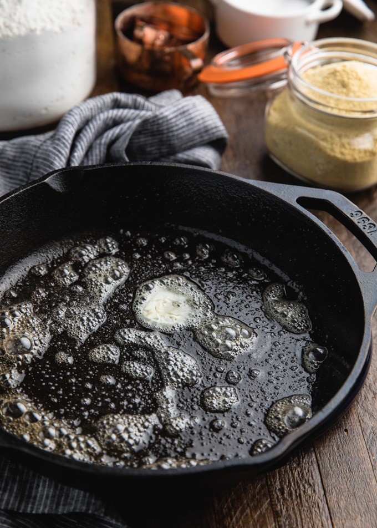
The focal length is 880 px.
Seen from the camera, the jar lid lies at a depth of 81.7 cm.
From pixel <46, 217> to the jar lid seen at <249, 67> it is 24.9 cm.
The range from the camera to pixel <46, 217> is 70.5 cm.
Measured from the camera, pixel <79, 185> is 70.5 cm away.
